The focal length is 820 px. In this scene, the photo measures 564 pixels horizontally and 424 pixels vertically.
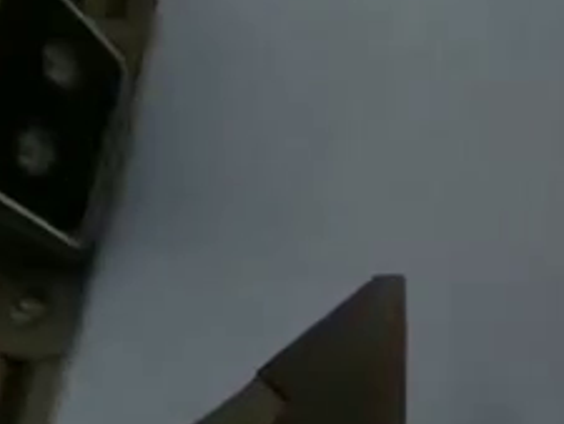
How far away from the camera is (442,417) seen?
152mm

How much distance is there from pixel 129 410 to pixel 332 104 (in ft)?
0.256

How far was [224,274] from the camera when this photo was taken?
175mm

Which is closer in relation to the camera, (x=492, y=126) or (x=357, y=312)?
(x=357, y=312)

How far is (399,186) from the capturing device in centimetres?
17.3

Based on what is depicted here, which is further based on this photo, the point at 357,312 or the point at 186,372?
the point at 186,372

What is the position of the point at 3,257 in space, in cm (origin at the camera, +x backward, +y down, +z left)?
(-17.5, 0.9, 5.5)

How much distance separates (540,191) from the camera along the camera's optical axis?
0.165 meters

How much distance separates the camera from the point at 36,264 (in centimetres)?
17.9

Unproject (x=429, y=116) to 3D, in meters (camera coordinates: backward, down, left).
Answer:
(-0.178, -0.021, -0.034)

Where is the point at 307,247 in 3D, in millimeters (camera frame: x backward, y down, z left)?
(-173, 7, -6)

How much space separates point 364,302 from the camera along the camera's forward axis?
0.093 meters

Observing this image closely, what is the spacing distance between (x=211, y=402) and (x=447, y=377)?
46 mm

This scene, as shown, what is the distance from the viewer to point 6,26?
14.6 centimetres

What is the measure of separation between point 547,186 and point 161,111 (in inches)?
3.59

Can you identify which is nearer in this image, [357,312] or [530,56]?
[357,312]

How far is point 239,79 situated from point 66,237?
2.20 inches

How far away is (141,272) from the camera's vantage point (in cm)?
18.0

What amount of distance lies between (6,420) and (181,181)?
5.9 cm

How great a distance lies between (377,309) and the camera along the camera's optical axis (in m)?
0.092

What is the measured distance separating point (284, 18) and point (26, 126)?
2.86 inches
